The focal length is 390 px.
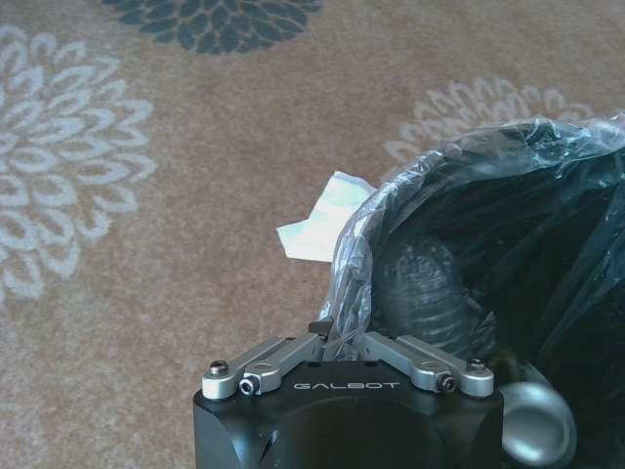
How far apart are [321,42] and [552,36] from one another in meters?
0.442

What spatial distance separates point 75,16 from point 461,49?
0.622m

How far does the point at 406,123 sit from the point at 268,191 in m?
0.240

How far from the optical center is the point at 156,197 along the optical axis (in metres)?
0.473

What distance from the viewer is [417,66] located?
0.629 m

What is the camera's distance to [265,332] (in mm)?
425

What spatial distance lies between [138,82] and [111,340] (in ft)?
1.181

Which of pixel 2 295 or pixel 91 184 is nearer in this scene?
pixel 2 295

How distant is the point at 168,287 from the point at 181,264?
0.030 m

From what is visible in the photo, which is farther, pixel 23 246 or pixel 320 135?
pixel 320 135

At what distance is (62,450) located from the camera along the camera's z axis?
35.6 cm

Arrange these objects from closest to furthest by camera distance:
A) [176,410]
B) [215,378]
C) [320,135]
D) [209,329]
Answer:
[215,378], [176,410], [209,329], [320,135]

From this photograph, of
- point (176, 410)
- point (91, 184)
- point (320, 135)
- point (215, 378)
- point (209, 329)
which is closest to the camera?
point (215, 378)

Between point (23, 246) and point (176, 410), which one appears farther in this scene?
point (23, 246)

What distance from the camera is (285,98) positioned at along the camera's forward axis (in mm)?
565

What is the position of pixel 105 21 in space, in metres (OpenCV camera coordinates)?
(-0.318, -0.334, 0.581)

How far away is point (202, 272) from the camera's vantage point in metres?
0.443

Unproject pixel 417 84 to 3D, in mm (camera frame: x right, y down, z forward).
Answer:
(165, -249, 612)

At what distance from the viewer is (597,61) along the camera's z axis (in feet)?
2.284

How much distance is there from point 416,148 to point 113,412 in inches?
19.52

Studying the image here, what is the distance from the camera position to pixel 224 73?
0.569m

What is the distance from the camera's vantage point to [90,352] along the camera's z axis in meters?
0.394

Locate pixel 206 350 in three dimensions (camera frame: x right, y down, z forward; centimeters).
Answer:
(-11.5, 11.7, 40.9)
